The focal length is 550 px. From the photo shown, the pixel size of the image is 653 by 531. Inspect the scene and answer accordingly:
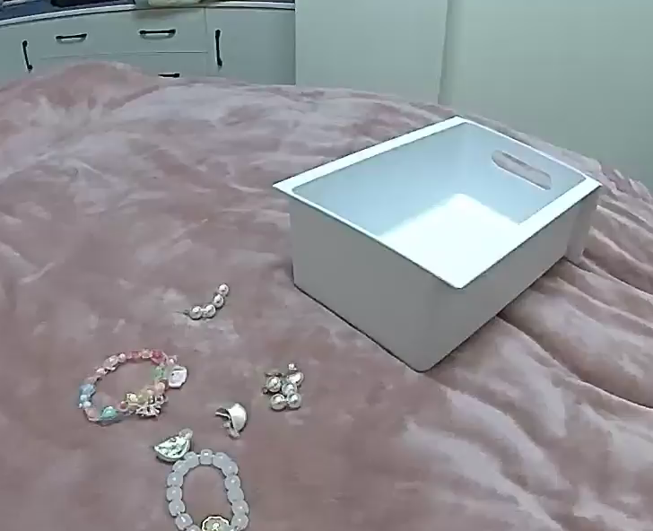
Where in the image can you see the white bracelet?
(209, 501)

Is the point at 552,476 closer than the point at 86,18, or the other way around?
the point at 552,476

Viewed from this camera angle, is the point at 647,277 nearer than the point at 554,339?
No

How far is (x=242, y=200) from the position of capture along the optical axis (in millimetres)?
619

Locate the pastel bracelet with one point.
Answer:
(131, 387)

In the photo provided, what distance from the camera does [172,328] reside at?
1.444 ft

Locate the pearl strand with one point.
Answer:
[209,306]

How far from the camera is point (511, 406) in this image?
400mm

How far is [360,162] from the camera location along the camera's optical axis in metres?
0.51

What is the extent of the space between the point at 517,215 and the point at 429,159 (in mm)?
124

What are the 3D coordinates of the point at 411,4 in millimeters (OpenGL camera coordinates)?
(245, 664, -1278)

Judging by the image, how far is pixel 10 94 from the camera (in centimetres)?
78.4

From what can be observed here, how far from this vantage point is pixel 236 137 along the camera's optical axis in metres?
0.76

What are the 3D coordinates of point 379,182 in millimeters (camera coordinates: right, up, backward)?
(55, 83, -544)

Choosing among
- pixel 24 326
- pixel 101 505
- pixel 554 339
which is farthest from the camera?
pixel 554 339

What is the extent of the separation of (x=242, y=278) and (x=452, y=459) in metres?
0.25

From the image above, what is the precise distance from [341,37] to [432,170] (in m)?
0.90

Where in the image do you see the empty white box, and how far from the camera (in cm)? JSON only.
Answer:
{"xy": [369, 259], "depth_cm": 41.4}

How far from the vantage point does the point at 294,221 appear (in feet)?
1.52

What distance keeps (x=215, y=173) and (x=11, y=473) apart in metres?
0.44

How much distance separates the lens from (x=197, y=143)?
28.82 inches
